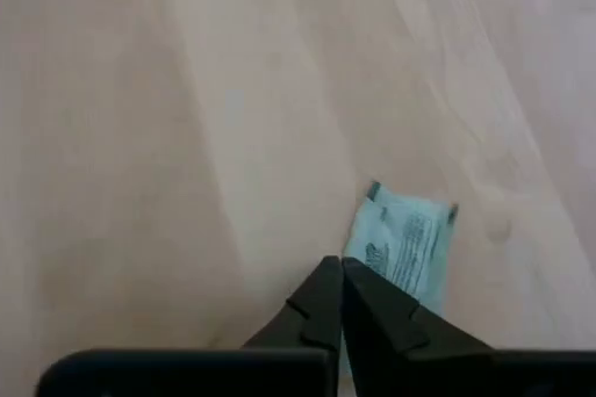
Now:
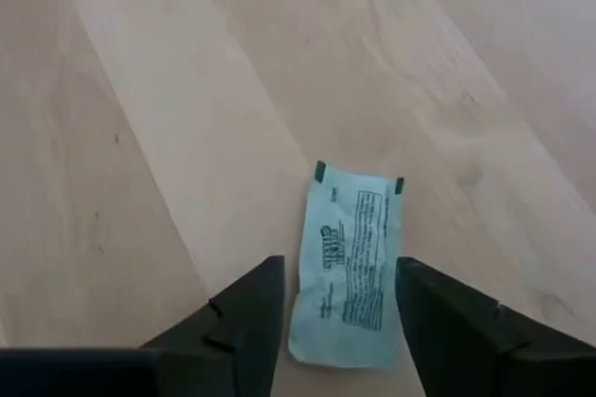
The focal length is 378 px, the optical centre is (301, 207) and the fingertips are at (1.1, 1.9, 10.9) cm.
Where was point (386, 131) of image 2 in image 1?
[436, 172]
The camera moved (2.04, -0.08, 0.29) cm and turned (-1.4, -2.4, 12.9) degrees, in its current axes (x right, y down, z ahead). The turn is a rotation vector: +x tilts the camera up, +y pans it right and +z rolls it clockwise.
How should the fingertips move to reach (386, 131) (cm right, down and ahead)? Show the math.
Same point in image 1: (436, 172)
Lens distortion: small
With the camera's turn undone = (436, 172) rotated by (1.4, 2.4, -12.9) degrees = (442, 130)
Disparity in x = 442 - 386 = 56 px
Pixels from centre = 442 - 301 = 141 px
Depth = (focal length × move right - pixels from centre × move ahead) / disparity = (378 × 2.04 - 141 × 0.29) / 56 = (771.12 - 40.89) / 56 = 730.23 / 56 = 13.0 cm
Right of the camera = (x - centre x) × depth / focal length = (386 - 301) × 13.0 / 378 = 2.9 cm
Down from the camera = (y - centre y) × depth / focal length = (131 - 207) × 13.0 / 378 = -2.6 cm
Offset = (right, down, depth) - fingertips = (2.9, -2.6, 13.0) - (1.1, 1.9, 10.9) = (1.8, -4.5, 2.1) cm
If I closed now, would that point be between the fingertips? no
